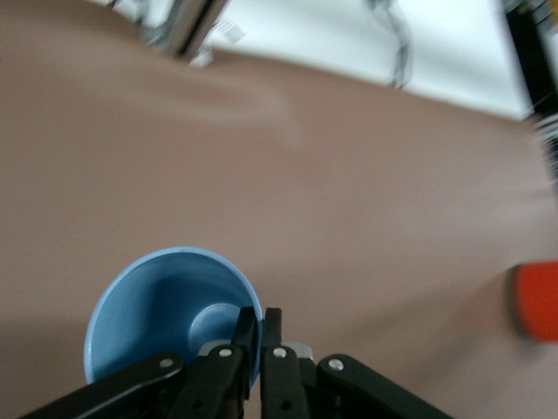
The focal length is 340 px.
Q1. am i right that the cup at (157, 302) is further from camera than the point at (20, 178)
Options: Yes | No
A1. No

Q2. From where this photo was taken, how far away is the point at (120, 202)?
Options: 34.7 centimetres | 63.4 centimetres
A2. 34.7 centimetres

Q3. In terms of distance from the camera, by what margin does the point at (406, 142) exceed the point at (329, 97)?
Options: 21.1 centimetres | 4.6 centimetres | 2.1 centimetres | 9.8 centimetres
A3. 9.8 centimetres

